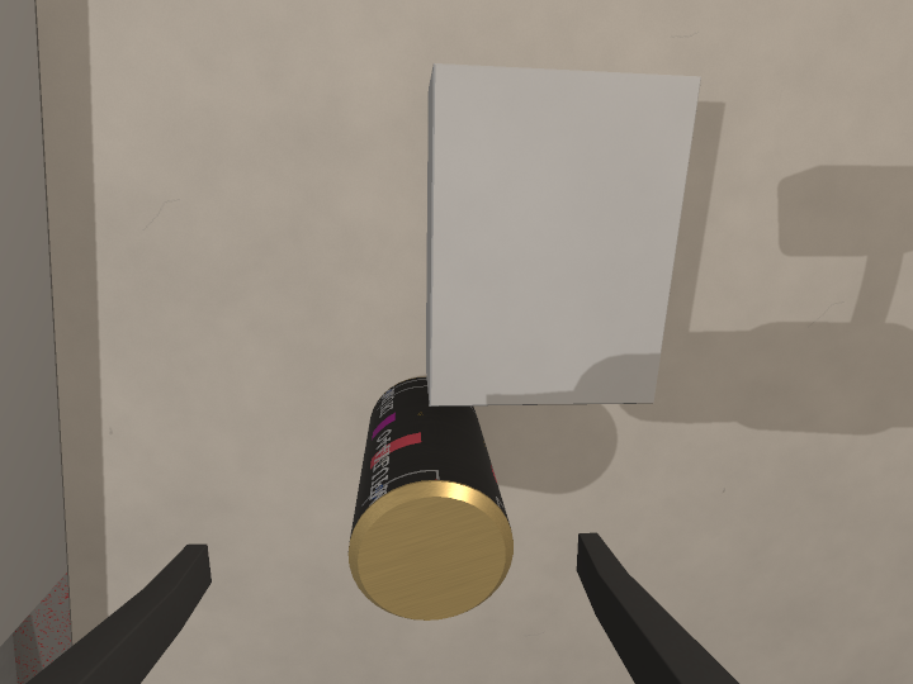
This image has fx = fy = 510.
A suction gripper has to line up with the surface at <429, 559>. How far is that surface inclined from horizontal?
0 deg.
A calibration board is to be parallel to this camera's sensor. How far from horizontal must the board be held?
17 deg.
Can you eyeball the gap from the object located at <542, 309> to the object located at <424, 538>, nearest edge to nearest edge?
4 millimetres.
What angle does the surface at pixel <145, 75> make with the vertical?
90 deg.
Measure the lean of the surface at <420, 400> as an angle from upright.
0 deg.
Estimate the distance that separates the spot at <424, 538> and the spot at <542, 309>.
114 millimetres.
